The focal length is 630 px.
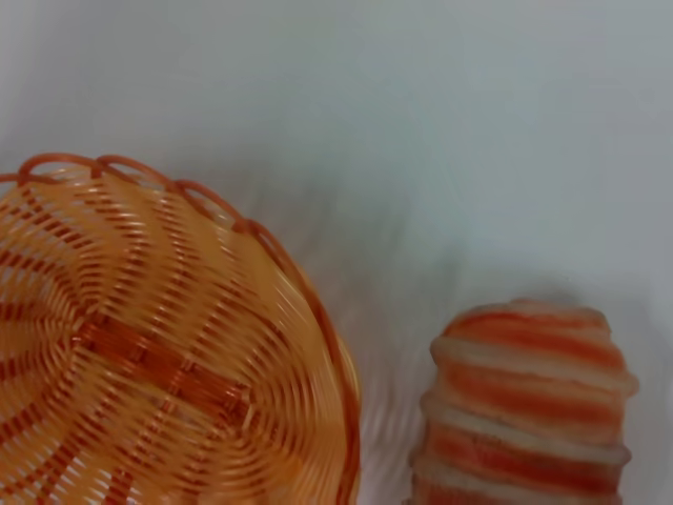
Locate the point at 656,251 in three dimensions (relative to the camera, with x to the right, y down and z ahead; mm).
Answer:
(105, -1, 215)

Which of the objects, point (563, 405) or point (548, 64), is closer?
point (563, 405)

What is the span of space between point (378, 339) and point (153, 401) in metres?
0.09

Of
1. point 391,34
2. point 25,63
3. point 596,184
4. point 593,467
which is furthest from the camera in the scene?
point 25,63

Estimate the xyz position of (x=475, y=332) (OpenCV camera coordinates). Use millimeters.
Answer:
(41, 25, 199)

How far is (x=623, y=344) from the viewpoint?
0.700 ft

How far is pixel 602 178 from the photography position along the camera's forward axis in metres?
0.22

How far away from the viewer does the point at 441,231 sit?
0.24 meters

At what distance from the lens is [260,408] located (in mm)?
229

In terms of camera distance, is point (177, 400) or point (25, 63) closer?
point (177, 400)

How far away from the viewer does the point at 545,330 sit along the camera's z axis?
0.19 metres

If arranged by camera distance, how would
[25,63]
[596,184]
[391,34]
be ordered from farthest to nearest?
[25,63] > [391,34] > [596,184]

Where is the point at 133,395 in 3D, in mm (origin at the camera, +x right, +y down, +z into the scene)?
(-80, 54, 244)

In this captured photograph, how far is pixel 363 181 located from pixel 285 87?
0.05 meters

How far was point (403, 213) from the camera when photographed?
0.24 m

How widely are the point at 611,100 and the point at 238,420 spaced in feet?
0.58

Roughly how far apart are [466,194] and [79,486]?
177mm

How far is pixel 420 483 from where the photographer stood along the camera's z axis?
19.9cm

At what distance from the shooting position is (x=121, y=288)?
253 millimetres

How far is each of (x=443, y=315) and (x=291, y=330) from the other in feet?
0.18

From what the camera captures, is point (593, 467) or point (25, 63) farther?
point (25, 63)

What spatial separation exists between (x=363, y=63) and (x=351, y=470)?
0.506 feet

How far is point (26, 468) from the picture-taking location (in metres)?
0.23
